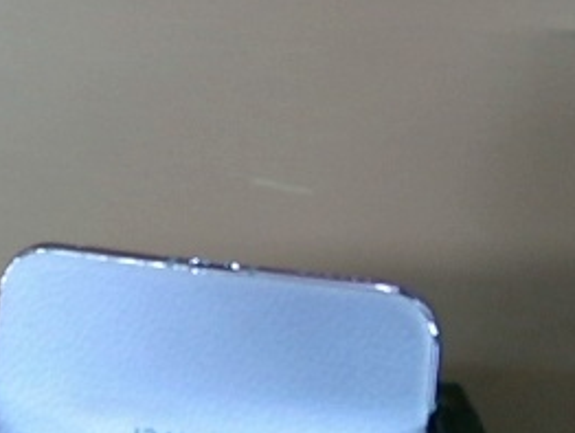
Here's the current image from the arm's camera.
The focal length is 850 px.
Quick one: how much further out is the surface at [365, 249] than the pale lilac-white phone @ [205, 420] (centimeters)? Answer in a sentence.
My estimate is 23.0 cm.
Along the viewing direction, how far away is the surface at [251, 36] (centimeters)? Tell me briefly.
Roughly 36.7 cm.
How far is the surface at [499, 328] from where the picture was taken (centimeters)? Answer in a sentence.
That's 39.2 cm.
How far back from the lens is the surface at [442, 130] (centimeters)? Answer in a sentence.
Its depth is about 38.1 cm.
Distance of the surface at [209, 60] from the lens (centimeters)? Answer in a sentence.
It's 36.5 cm away.
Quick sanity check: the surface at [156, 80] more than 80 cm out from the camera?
Nope
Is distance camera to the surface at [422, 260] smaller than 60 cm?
Yep
